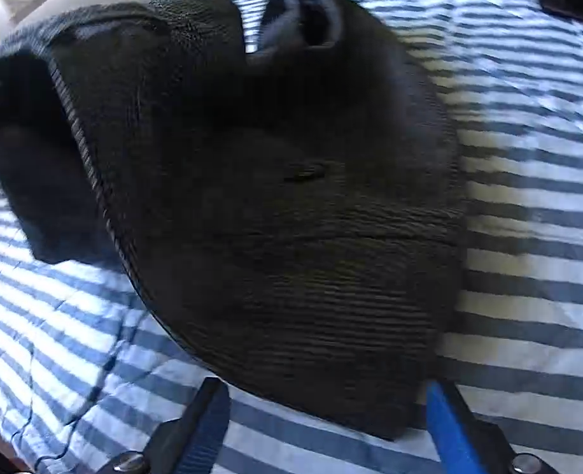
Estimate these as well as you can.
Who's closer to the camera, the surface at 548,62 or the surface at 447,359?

That would be the surface at 447,359.

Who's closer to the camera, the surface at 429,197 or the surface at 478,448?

That would be the surface at 478,448.

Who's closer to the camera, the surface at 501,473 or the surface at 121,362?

That would be the surface at 501,473.

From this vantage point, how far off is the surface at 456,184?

Roughly 17.2 centimetres from the viewpoint.

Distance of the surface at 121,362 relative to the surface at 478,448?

That's roughly 18.7 centimetres.

